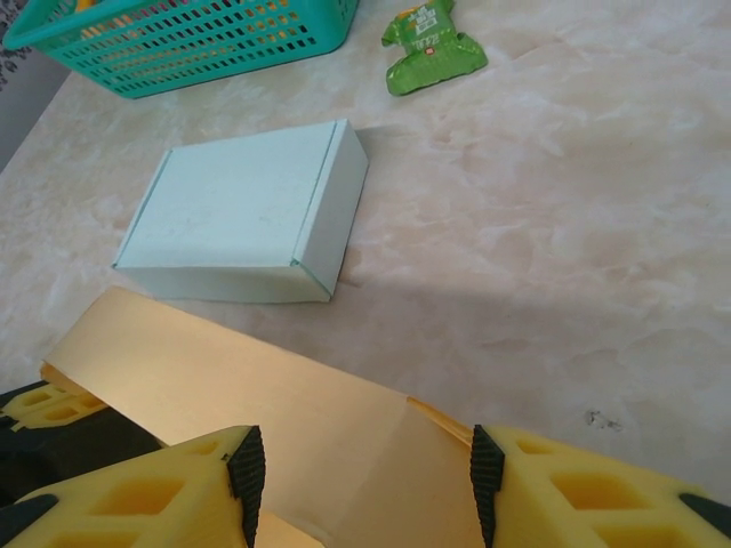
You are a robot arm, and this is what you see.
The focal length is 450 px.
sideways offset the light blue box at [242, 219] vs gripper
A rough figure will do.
Left 7 centimeters
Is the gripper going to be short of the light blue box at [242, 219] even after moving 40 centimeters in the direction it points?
No
